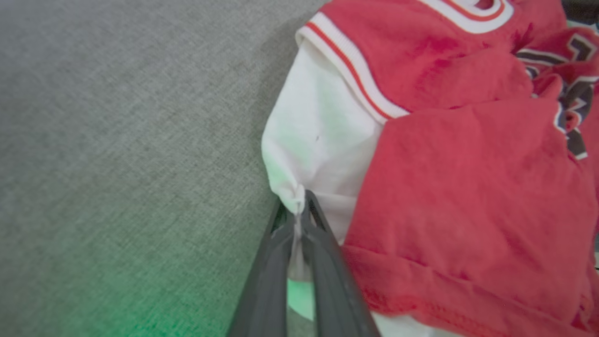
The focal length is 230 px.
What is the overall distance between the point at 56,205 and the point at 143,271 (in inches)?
1.64

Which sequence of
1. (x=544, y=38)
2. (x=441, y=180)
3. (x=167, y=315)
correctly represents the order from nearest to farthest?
1. (x=167, y=315)
2. (x=441, y=180)
3. (x=544, y=38)

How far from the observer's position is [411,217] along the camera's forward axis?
0.11 metres

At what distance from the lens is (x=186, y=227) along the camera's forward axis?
9.7cm

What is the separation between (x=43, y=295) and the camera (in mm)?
79

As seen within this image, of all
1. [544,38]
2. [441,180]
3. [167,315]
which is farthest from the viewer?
[544,38]

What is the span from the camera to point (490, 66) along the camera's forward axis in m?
0.13

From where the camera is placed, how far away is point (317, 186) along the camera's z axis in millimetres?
110

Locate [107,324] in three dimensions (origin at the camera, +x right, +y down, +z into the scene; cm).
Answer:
(-7.1, 6.1, 8.3)

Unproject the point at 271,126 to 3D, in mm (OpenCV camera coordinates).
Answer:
(-12, -17, 109)

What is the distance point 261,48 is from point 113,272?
12.0cm

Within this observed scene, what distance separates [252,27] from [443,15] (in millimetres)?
116

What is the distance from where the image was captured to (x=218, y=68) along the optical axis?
113 mm

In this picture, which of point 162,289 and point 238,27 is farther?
point 238,27

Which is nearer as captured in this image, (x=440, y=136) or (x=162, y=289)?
(x=162, y=289)

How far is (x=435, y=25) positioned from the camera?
13.0cm

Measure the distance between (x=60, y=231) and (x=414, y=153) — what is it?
155mm

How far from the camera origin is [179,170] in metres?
0.10

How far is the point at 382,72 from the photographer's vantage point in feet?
0.41

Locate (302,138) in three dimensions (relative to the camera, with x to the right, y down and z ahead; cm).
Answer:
(0.2, -1.1, 11.1)

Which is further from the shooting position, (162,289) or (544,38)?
(544,38)

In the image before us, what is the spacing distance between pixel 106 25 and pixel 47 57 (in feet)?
0.09

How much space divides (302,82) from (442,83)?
0.265 ft
